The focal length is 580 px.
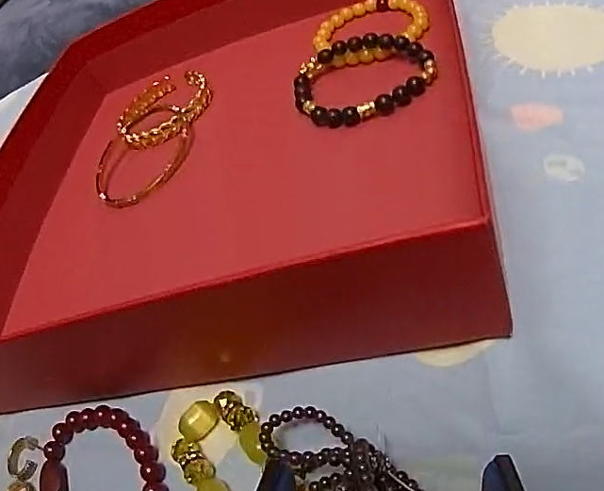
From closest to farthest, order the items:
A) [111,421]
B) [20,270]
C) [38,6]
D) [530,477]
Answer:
[530,477] → [111,421] → [20,270] → [38,6]

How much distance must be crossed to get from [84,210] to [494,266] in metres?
0.236

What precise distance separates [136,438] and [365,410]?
0.082 metres

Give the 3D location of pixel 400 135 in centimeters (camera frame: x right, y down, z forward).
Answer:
(3.9, -4.5, 23.3)

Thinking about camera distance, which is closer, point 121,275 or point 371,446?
point 371,446

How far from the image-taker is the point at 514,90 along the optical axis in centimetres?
22.5

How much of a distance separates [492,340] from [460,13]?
0.194m

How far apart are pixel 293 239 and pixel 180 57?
20.3 centimetres

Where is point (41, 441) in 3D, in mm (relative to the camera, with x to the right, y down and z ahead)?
(-109, 75, 214)

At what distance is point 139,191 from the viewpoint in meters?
0.280

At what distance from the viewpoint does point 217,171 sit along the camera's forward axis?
269 mm

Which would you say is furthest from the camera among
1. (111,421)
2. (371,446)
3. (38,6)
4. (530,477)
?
(38,6)

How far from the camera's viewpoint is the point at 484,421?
146 millimetres

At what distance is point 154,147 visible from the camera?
309 millimetres

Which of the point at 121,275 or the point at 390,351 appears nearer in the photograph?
the point at 390,351

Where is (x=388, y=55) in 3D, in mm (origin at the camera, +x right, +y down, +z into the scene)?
(40, -94, 274)

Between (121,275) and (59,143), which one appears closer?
(121,275)

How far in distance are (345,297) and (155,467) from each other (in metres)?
0.088

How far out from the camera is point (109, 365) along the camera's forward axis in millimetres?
187

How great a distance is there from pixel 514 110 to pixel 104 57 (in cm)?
27.1

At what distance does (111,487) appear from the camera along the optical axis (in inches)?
7.29

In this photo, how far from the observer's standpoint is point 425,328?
0.515 feet

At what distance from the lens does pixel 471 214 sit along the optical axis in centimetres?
19.3
